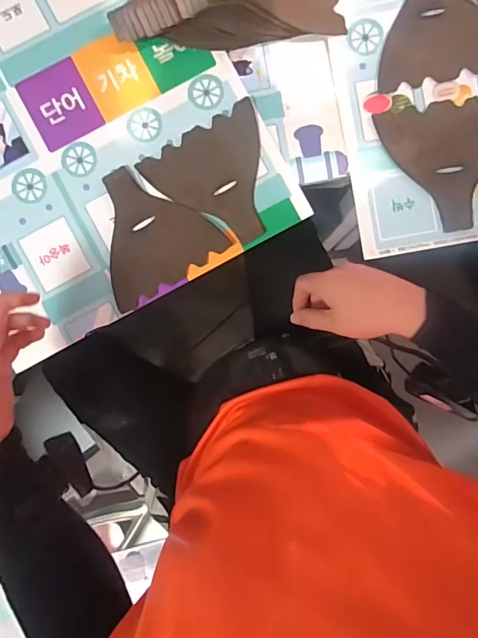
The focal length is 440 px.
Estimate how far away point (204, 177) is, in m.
0.501
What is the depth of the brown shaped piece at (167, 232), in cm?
50.6
